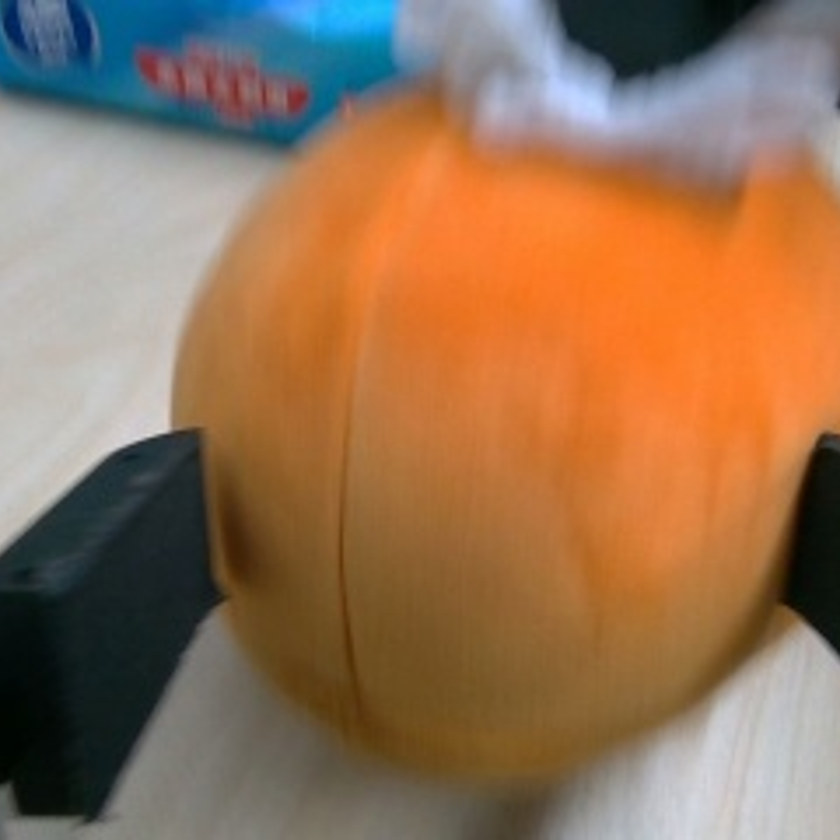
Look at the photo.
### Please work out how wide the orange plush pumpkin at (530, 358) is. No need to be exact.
The orange plush pumpkin at (530, 358): about 3 inches.

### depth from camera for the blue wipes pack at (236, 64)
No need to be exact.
Close to 10 inches.

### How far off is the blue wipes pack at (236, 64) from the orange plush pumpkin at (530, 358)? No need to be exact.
About 9 inches, straight-line.

